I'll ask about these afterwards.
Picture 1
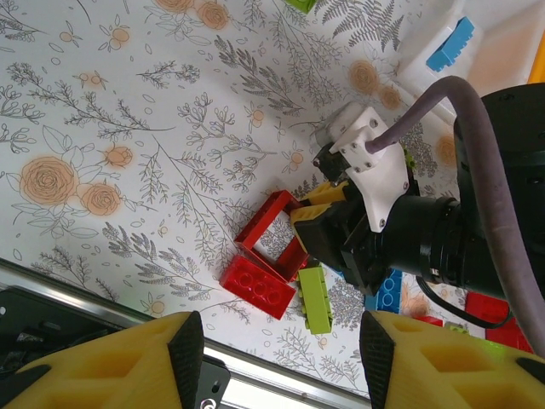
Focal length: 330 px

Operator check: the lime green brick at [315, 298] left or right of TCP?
right
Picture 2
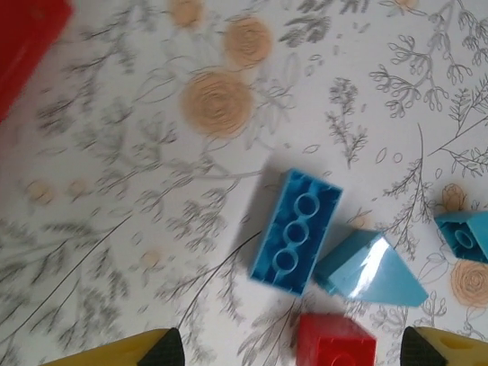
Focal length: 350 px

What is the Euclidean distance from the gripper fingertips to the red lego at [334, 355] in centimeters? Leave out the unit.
9.2
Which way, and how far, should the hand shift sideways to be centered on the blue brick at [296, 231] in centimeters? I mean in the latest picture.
right: 0.4
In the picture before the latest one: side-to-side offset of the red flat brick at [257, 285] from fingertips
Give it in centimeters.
left: 1.9
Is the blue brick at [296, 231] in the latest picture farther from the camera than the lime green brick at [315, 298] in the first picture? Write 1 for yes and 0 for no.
0
